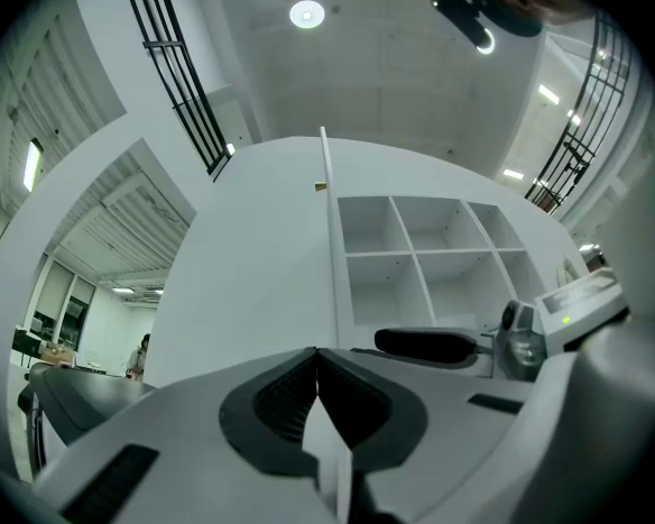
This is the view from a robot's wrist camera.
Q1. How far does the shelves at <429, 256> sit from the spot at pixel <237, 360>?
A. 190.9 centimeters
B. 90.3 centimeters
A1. B

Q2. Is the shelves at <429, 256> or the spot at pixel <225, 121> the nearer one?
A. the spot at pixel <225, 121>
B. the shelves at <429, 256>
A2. B

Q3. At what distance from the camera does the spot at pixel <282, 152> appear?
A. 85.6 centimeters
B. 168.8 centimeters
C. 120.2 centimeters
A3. B

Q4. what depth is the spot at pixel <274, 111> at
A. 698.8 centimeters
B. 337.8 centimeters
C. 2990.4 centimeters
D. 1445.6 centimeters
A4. B

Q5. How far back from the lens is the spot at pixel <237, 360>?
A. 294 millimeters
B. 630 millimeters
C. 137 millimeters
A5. B

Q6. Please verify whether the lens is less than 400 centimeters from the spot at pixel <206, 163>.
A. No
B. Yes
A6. B

